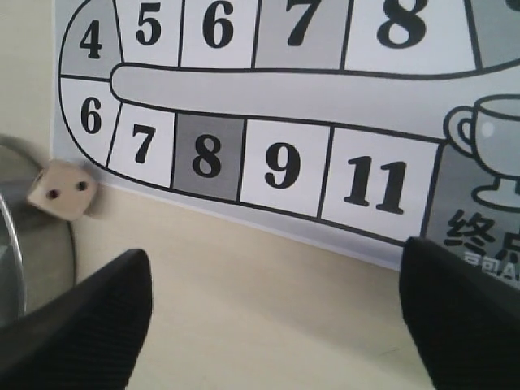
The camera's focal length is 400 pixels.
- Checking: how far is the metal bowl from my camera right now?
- Roughly 0.249 metres.
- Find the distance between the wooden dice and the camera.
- Roughly 0.248 metres.
